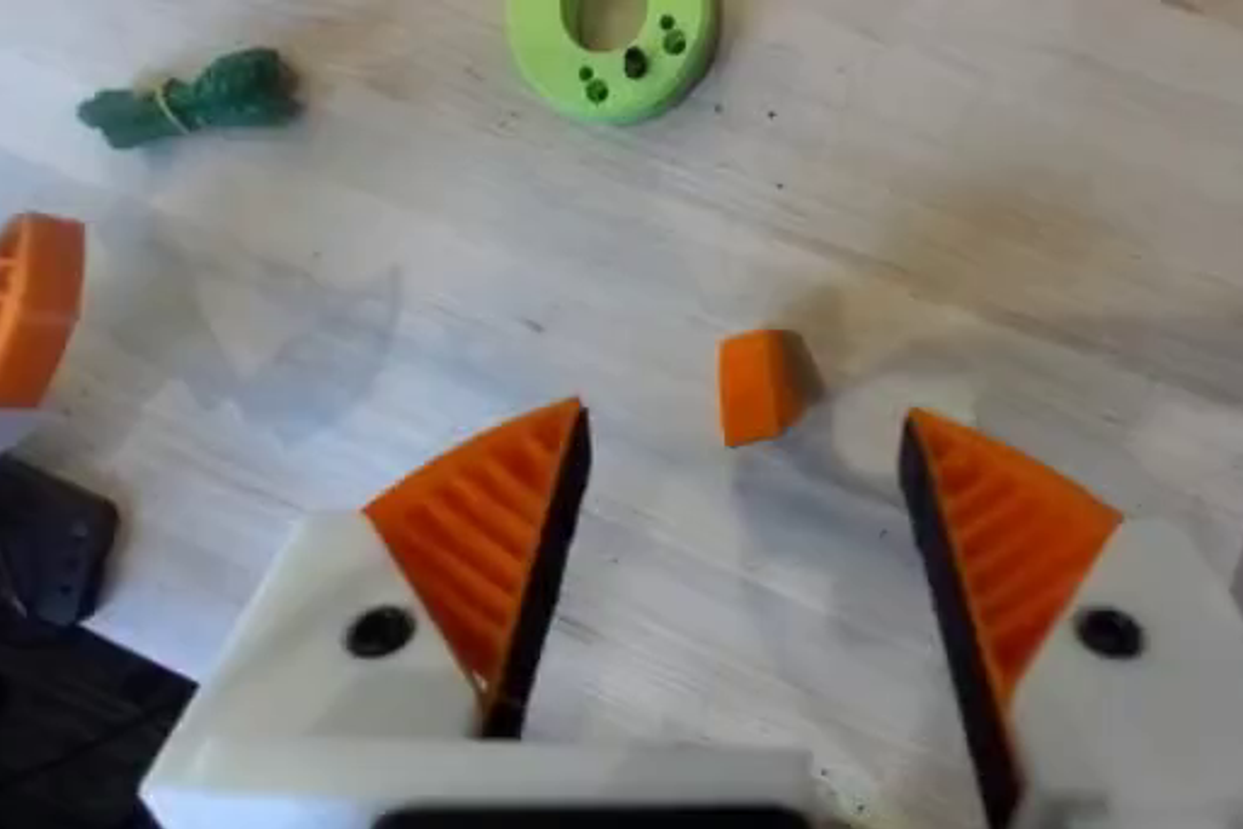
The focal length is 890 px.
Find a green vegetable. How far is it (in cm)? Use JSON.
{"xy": [182, 98], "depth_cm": 41.0}
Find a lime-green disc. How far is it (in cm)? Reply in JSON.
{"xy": [614, 37], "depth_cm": 39.3}
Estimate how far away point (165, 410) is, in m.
0.448
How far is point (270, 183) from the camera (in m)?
0.431
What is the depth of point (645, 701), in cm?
41.3
